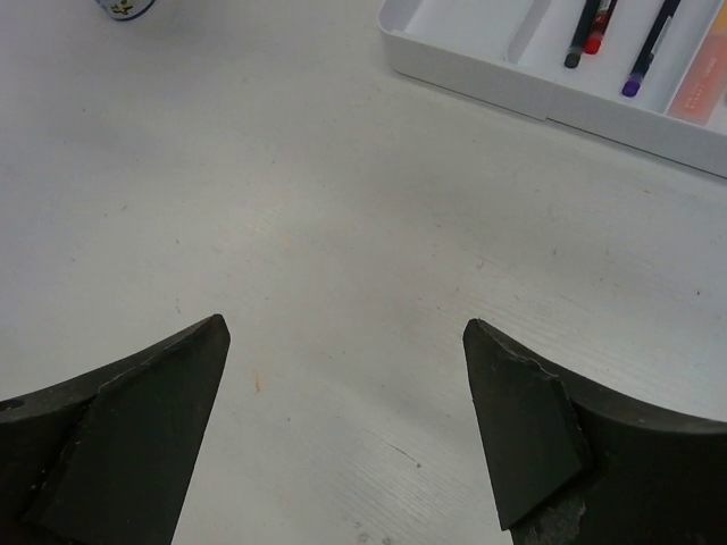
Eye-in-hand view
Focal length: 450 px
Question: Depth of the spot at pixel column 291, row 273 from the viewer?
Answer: It's 325 mm away.

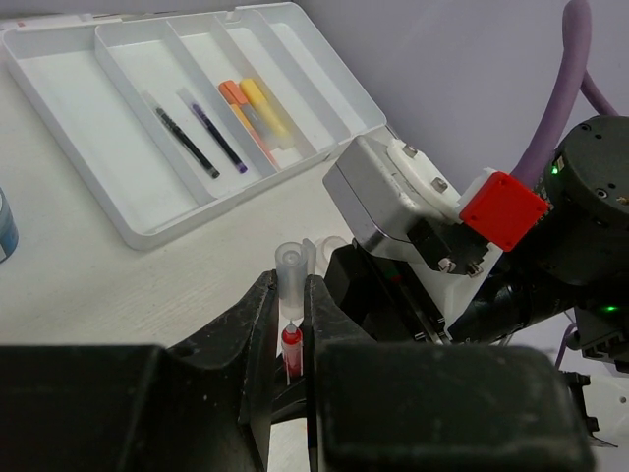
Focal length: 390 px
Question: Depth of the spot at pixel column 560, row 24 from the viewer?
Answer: It's 528 mm away.

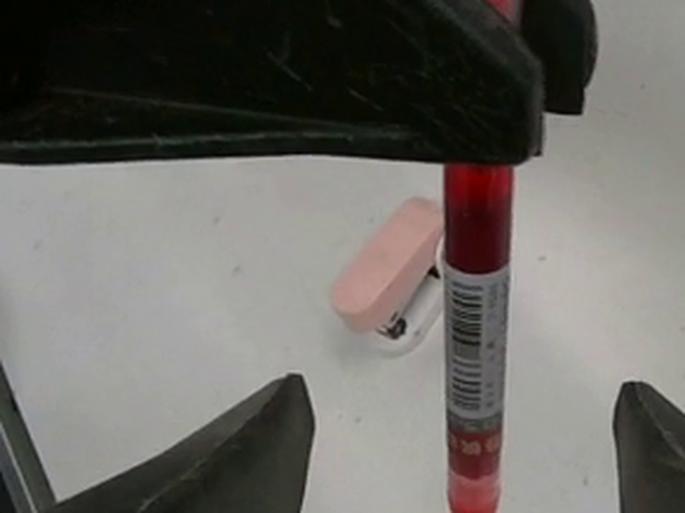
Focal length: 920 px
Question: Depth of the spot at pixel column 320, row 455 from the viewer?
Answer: It's 390 mm away.

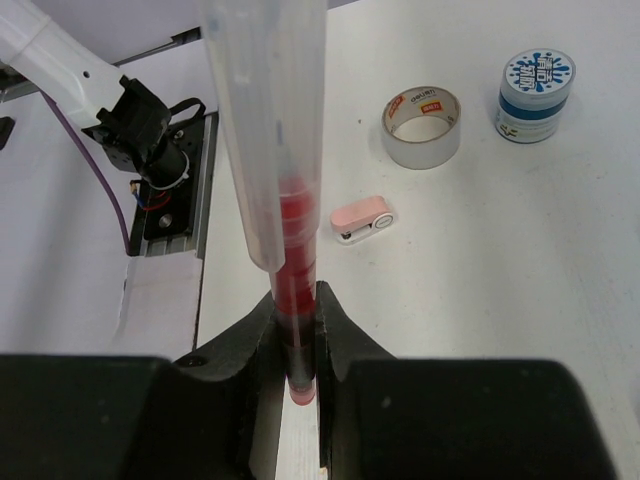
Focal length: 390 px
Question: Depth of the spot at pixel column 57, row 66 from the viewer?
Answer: It's 373 mm away.

